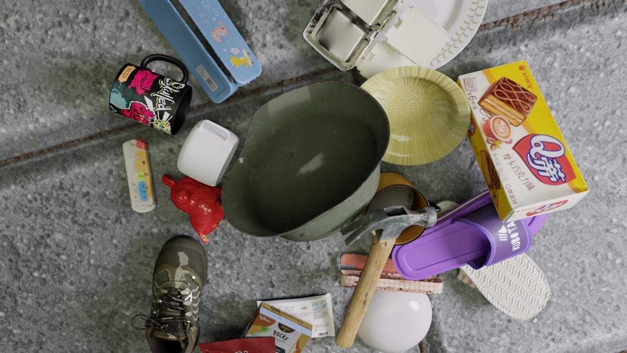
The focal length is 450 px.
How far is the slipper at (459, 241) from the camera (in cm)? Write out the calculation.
Edge pixels: (397, 270), (546, 215)
Real size across the view ≈ 25.2 cm
Size in pixels = √((546 − 397)² + (270 − 215)²) = 159 px
Distance from the camera = focal length × real size ÷ size in pixels = 450 × 25.2 ÷ 159 = 71.3 cm
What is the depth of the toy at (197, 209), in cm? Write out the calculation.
Edge pixels: (165, 174), (210, 233)
Real size across the view ≈ 12.4 cm
Size in pixels = √((210 − 165)² + (233 − 174)²) = 74 px
Distance from the camera = focal length × real size ÷ size in pixels = 450 × 12.4 ÷ 74 = 75.4 cm
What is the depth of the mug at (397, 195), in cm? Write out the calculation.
Edge pixels: (377, 190), (423, 231)
Real size across the view ≈ 10.2 cm
Size in pixels = √((423 − 377)² + (231 − 190)²) = 62 px
Distance from the camera = focal length × real size ÷ size in pixels = 450 × 10.2 ÷ 62 = 74.0 cm
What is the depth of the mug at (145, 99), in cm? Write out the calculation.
Edge pixels: (116, 75), (190, 103)
Real size across the view ≈ 12.5 cm
Size in pixels = √((190 − 116)² + (103 − 75)²) = 79 px
Distance from the camera = focal length × real size ÷ size in pixels = 450 × 12.5 ÷ 79 = 71.2 cm
